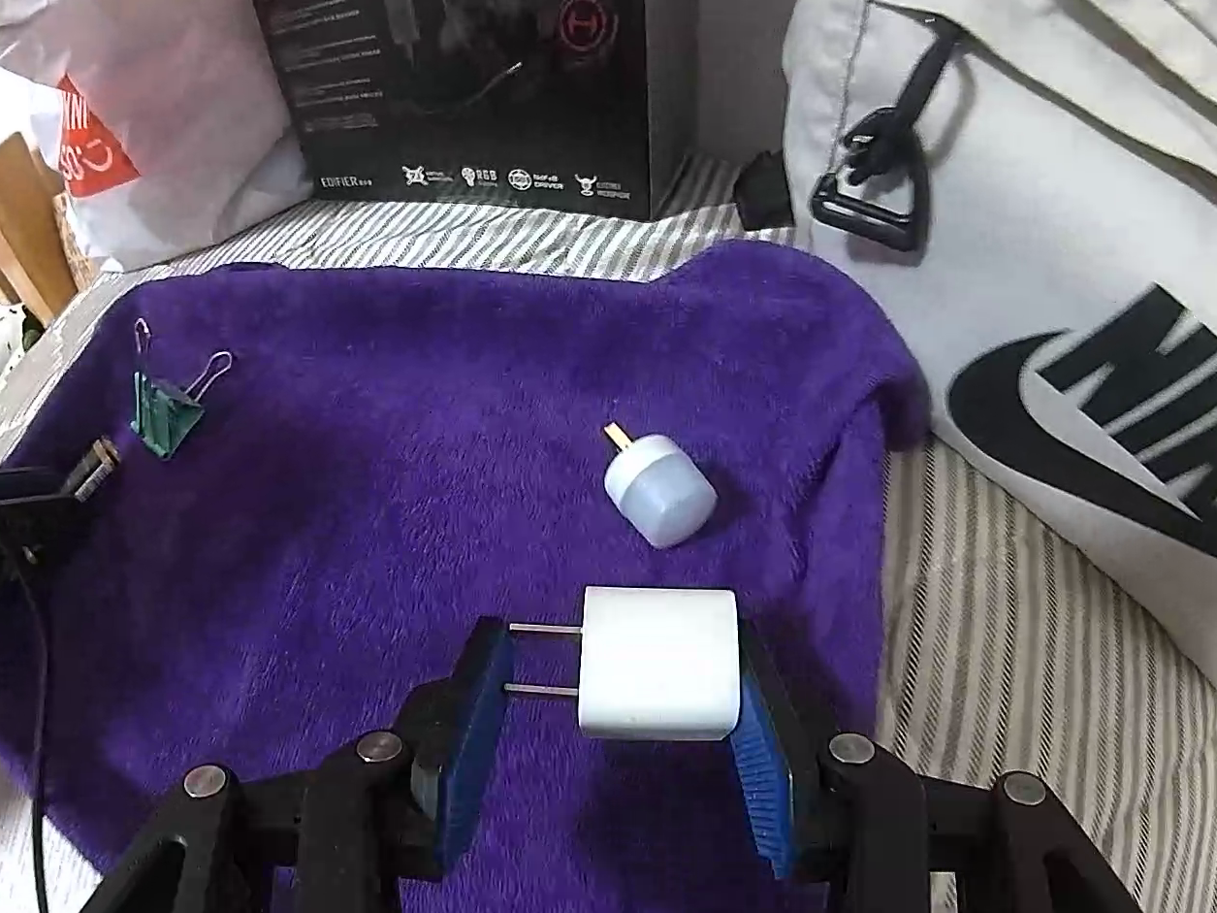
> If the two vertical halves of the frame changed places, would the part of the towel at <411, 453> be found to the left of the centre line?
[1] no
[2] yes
1
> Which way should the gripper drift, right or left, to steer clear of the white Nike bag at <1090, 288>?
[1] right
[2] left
2
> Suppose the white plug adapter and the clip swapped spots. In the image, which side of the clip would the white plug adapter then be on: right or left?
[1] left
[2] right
1
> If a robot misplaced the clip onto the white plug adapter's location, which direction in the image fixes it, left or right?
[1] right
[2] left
2
